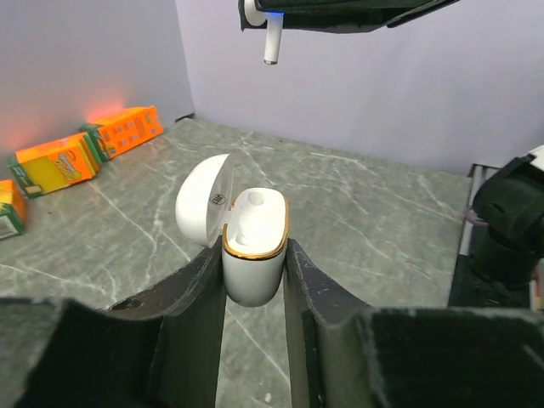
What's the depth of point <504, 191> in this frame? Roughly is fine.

35 cm

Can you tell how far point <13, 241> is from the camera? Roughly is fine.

52 cm

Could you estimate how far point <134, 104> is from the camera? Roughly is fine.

80 cm

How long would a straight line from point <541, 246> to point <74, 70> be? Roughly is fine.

82 cm

